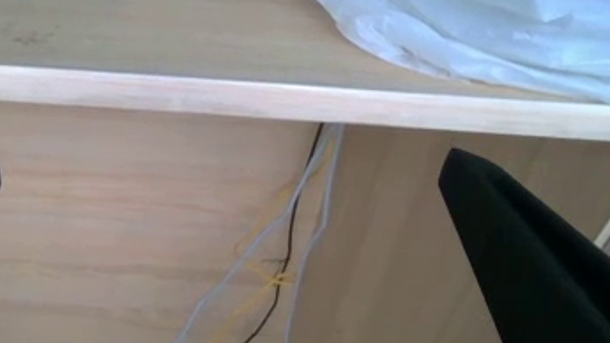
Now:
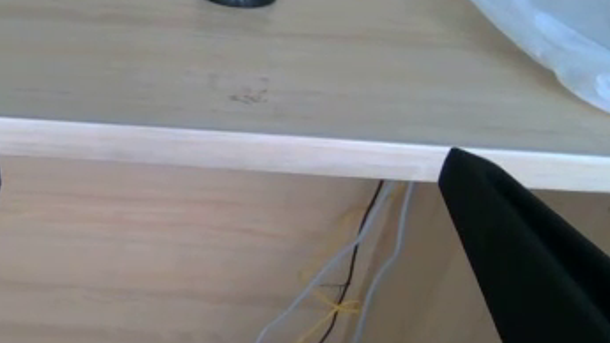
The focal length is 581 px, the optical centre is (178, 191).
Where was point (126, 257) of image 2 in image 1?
[71, 230]
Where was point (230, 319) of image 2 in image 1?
[177, 293]
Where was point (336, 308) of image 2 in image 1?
[274, 282]
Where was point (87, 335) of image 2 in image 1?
[40, 307]
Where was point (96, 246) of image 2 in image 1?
[41, 219]
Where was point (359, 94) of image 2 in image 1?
[137, 37]
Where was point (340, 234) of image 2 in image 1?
[276, 209]
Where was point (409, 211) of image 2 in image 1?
[335, 184]
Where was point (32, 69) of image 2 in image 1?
out of view
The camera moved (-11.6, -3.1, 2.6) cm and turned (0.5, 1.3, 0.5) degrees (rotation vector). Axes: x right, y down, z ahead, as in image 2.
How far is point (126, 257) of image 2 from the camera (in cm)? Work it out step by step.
Match in image 1: (71, 230)
Lens distortion: small
With the camera's turn undone = (71, 230) rotated by (-0.5, -1.3, -0.5) degrees = (58, 236)
Disparity in x = 58 − 126 = -68 px
Pixels from centre = 58 − 178 = -120 px
Depth = (focal length × move right − pixels from centre × move ahead) / disparity = (581 × (-11.6) − (-120) × 2.6) / (-68) = (-6739.6 − (-312)) / (-68) = -6427.6 / (-68) = 94.5 cm
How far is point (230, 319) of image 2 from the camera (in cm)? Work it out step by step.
Match in image 1: (177, 293)
Lens distortion: small
With the camera's turn undone = (177, 293) rotated by (-0.5, -1.3, -0.5) degrees = (165, 298)
Disparity in x = 165 − 230 = -65 px
Pixels from centre = 165 − 178 = -13 px
Depth = (focal length × move right − pixels from centre × move ahead) / disparity = (581 × (-11.6) − (-13) × 2.6) / (-65) = (-6739.6 − (-33.8)) / (-65) = -6705.8 / (-65) = 103.2 cm
